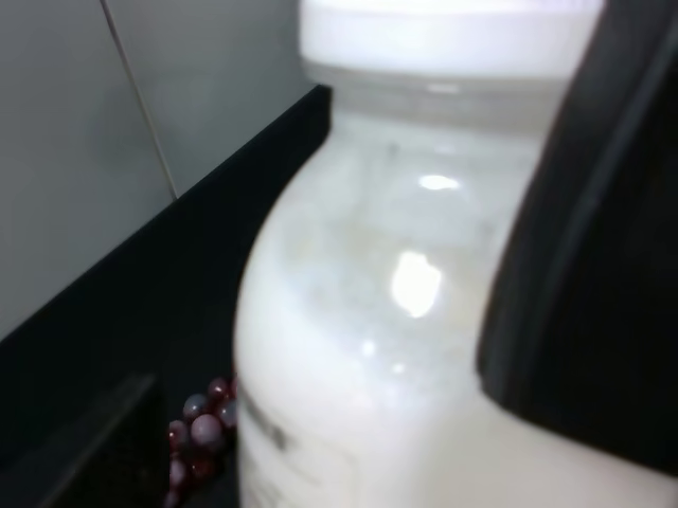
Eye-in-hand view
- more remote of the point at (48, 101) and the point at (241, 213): the point at (241, 213)
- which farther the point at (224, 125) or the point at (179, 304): the point at (224, 125)
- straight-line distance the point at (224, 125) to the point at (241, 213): 108 mm
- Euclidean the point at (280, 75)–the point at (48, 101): 261 mm
